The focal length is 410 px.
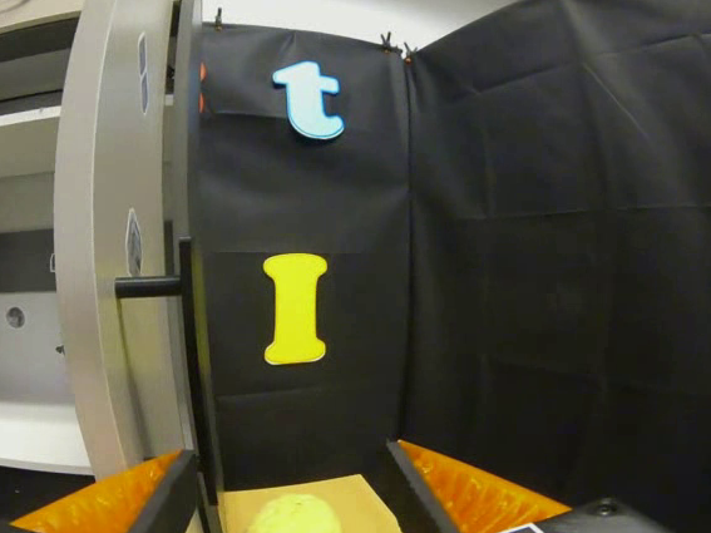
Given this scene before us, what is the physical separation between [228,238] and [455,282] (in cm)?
58.4

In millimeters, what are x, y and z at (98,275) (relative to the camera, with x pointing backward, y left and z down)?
(-118, 88, 3)

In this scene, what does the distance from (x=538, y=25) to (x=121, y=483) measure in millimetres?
1112

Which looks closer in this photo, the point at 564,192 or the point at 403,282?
the point at 564,192

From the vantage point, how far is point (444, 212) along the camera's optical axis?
41.18 inches

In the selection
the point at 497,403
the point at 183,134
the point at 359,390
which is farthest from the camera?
the point at 359,390

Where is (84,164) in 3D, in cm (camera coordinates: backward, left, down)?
(-11.2, 9.2, -4.2)

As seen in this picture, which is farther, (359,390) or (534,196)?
(359,390)

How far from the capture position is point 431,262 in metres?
1.081

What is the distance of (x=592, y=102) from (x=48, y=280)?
1.093 metres

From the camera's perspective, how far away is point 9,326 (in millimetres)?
472

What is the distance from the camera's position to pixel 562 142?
0.755 m

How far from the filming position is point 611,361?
670mm

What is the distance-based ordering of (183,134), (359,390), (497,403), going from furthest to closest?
(359,390) → (497,403) → (183,134)

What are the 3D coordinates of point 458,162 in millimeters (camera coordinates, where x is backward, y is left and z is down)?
(-1006, -279, -306)

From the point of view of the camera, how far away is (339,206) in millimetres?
1043

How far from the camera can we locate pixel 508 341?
2.897 feet

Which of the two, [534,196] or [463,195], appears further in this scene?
[463,195]

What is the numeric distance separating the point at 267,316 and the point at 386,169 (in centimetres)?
56.0

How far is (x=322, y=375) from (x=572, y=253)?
70.2 centimetres

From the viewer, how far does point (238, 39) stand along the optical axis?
3.157ft

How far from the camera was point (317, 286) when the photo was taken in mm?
1020

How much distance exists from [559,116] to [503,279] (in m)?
0.442
